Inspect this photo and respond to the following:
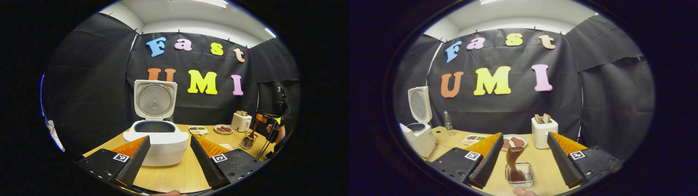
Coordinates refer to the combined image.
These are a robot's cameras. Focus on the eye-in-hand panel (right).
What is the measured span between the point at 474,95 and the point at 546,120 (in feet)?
2.199

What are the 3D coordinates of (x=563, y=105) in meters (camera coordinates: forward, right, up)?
(0.818, 0.393, -0.068)

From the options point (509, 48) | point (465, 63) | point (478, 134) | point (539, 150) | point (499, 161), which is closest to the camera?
point (499, 161)

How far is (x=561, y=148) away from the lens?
86mm

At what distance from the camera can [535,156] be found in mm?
341

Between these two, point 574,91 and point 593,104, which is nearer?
point 593,104

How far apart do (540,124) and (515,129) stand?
419mm

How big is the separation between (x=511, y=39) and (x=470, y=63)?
574 millimetres

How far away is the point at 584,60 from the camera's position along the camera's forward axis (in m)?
0.696

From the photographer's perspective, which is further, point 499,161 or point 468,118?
point 468,118

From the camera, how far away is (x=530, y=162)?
0.958ft

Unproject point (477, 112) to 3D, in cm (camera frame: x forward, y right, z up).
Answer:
(72.4, -43.2, -12.6)

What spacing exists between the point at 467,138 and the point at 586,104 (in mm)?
1129

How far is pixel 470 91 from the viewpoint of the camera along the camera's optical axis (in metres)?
0.717

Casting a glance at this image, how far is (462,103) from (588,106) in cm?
125.1

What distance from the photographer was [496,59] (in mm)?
791

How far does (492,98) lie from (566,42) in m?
1.237

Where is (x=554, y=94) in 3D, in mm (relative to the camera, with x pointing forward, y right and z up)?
(815, 292, 57)

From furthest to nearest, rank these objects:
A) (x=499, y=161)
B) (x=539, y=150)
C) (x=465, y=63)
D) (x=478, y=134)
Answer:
(x=465, y=63), (x=478, y=134), (x=539, y=150), (x=499, y=161)

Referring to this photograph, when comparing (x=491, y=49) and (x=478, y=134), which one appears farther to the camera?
(x=491, y=49)

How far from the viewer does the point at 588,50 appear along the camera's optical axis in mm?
582

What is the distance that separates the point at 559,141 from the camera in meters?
0.108

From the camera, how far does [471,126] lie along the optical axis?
0.703m
